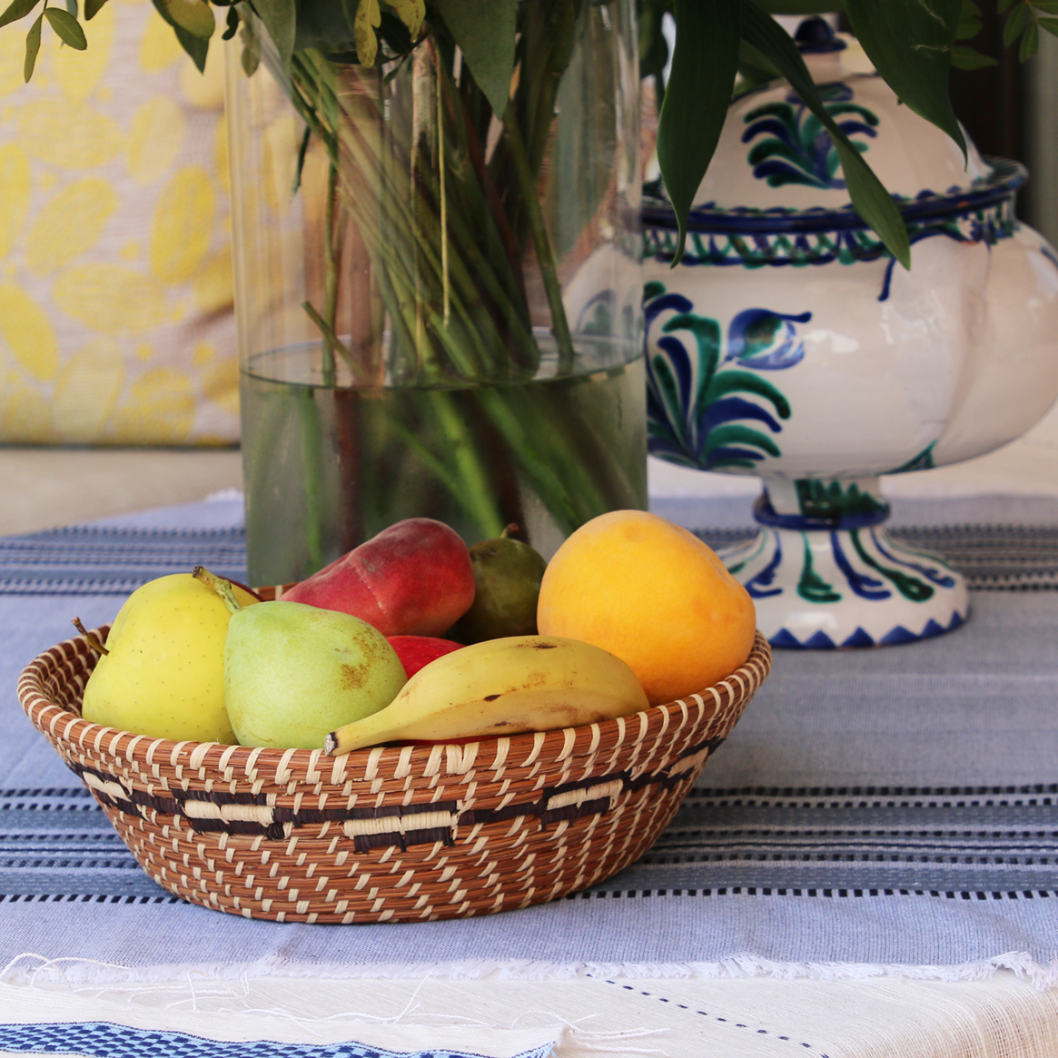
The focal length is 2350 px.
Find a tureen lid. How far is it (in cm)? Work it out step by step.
Position in the image: (808, 163)
Edge pixels: (649, 189), (1018, 165)
Apparent size = sqrt((1018 - 649)^2 + (189 - 165)^2) = 370 px
Physical size: about 20.0 cm
Distance = focal length * physical size / apparent size = 2350 * 20.0 / 370 = 127.0 cm
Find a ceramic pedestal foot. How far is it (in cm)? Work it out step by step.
Position in the image: (841, 572)
Edge pixels: (734, 546), (964, 618)
Apparent size = sqrt((964 - 734)^2 + (618 - 546)^2) = 241 px
Physical size: about 13.7 cm
Distance = focal length * physical size / apparent size = 2350 * 13.7 / 241 = 133.6 cm
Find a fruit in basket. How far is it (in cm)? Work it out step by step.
Position in the image: (502, 693)
Edge pixels: (330, 733), (630, 672)
Apparent size = sqrt((630 - 330)^2 + (733 - 672)^2) = 306 px
Physical size: about 12.1 cm
Distance = focal length * physical size / apparent size = 2350 * 12.1 / 306 = 92.9 cm
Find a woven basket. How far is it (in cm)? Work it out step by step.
Position in the image: (389, 805)
Edge pixels: (106, 811), (677, 805)
Apparent size = sqrt((677 - 106)^2 + (811 - 805)^2) = 571 px
Physical size: about 23.1 cm
Distance = focal length * physical size / apparent size = 2350 * 23.1 / 571 = 95.1 cm
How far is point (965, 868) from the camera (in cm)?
101.2
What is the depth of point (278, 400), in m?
1.188
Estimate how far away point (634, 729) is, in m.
0.938
